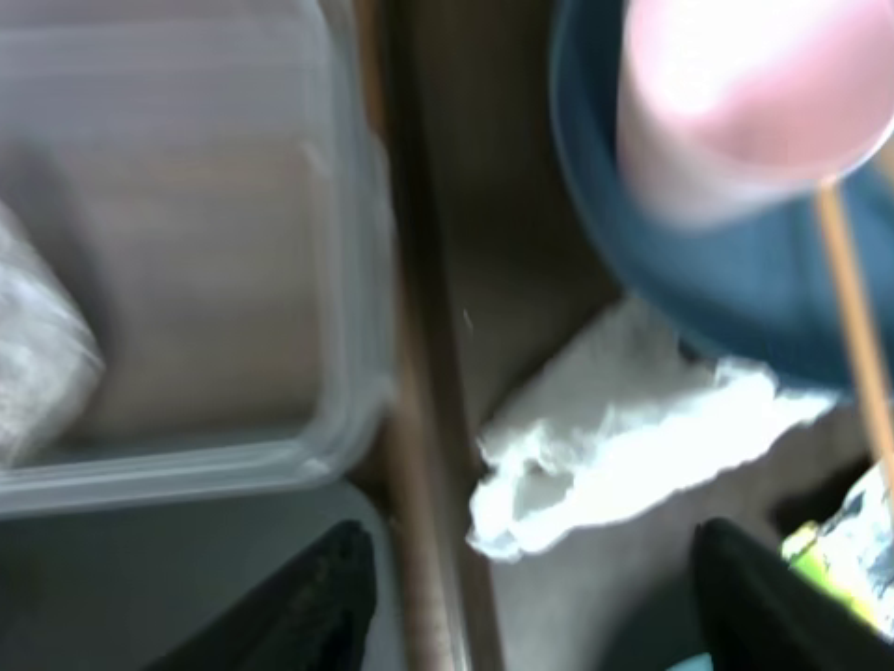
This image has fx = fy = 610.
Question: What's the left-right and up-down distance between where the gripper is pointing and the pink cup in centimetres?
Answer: right: 6.8 cm; up: 6.2 cm

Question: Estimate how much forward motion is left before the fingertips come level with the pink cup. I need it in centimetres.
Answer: 10.9 cm

